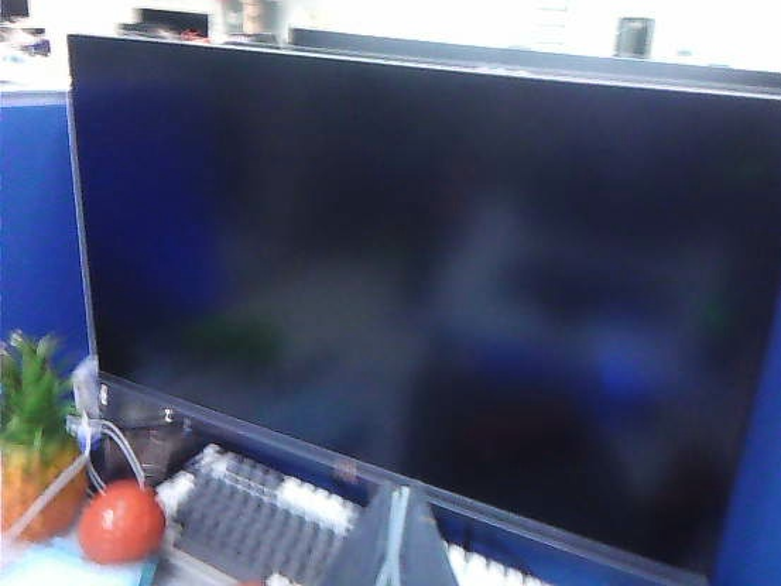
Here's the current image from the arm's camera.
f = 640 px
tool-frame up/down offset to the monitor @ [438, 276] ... 19.1 centimeters down
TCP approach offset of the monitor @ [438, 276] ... 33.8 centimeters
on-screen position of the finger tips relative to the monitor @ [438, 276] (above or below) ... below
